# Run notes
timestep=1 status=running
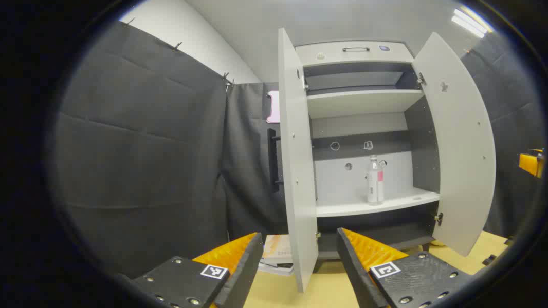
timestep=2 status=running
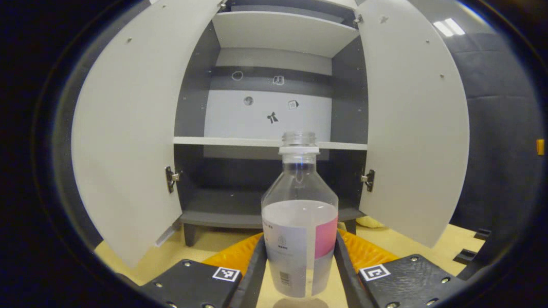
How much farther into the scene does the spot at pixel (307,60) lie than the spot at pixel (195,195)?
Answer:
Roughly 132 millimeters.
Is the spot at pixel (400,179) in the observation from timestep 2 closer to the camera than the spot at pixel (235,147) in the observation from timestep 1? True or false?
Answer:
True.
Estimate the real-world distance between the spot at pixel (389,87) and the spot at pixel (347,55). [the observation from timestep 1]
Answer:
Roughly 352 millimeters.
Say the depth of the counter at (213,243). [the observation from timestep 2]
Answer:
Roughly 390 millimeters.
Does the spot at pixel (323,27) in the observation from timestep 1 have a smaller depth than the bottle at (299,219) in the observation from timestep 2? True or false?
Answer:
False.
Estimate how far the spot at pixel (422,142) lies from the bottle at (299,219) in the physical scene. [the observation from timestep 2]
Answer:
Roughly 276 millimeters.
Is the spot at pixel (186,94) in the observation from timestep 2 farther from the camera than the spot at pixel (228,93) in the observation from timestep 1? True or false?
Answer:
False.
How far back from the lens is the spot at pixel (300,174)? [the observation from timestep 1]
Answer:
Roughly 320 millimeters.
